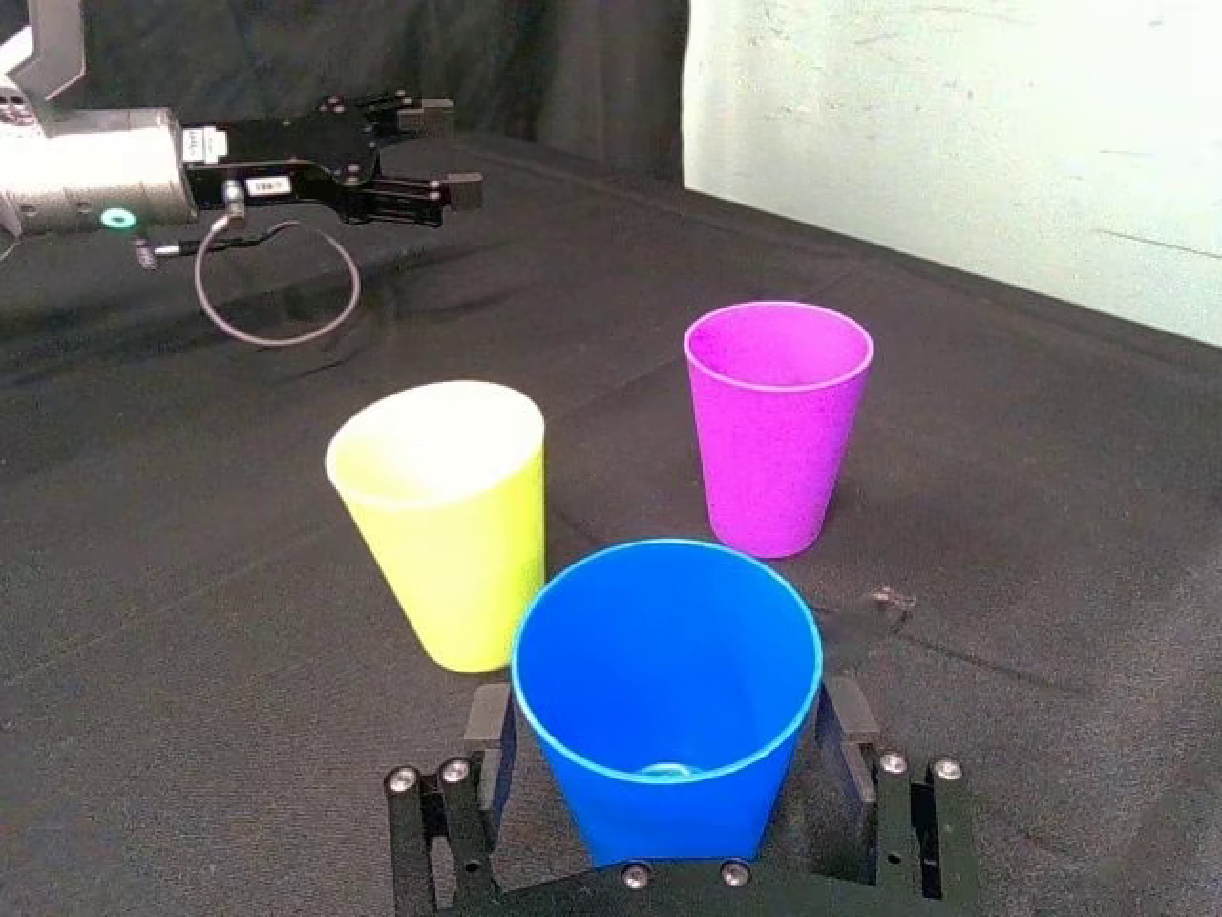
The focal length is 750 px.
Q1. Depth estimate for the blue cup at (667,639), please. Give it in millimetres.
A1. Looks like 186 millimetres.

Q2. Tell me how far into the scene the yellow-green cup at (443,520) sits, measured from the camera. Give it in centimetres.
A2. It's about 20.0 centimetres away.

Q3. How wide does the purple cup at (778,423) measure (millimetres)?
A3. 53 millimetres wide.

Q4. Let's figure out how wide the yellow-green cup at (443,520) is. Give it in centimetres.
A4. Close to 5.4 centimetres.

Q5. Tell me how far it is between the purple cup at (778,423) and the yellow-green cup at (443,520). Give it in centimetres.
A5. Just about 10.9 centimetres.

